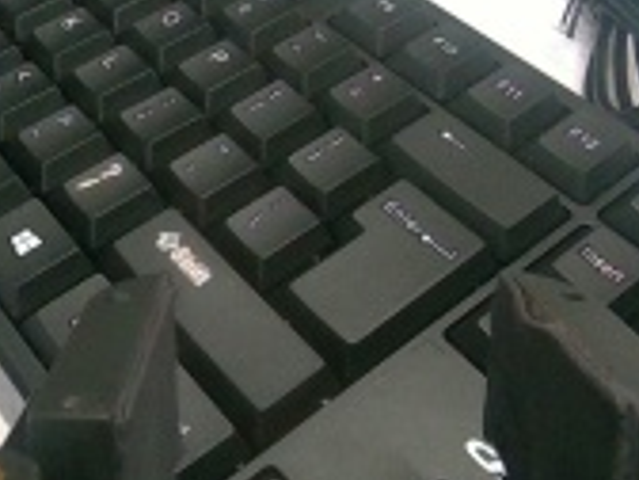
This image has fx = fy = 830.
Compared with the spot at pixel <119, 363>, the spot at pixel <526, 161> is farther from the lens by 94 mm.
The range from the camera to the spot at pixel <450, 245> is 151 mm.
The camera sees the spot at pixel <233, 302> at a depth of 144 mm.
